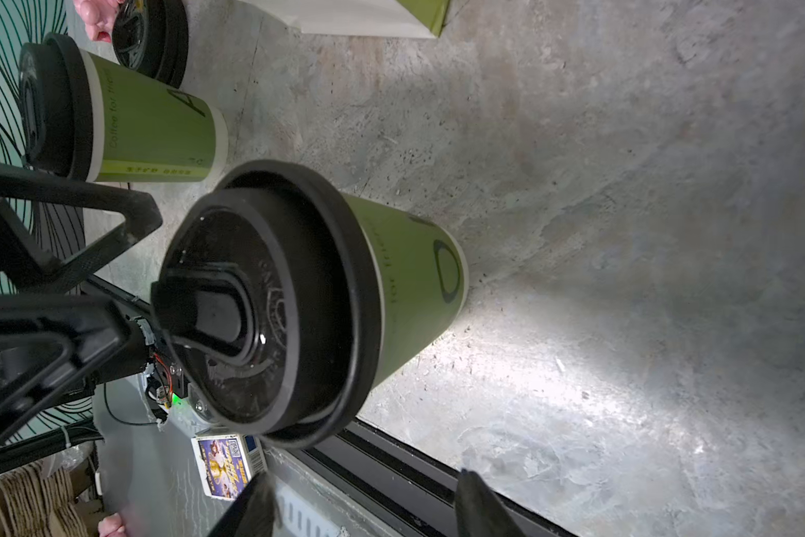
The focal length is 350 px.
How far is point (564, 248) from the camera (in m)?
0.155
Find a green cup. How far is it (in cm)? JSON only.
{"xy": [110, 126], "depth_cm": 22.7}
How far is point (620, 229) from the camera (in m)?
0.142
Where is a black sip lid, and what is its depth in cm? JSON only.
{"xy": [265, 294], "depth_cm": 10.3}
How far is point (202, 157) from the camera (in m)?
0.287
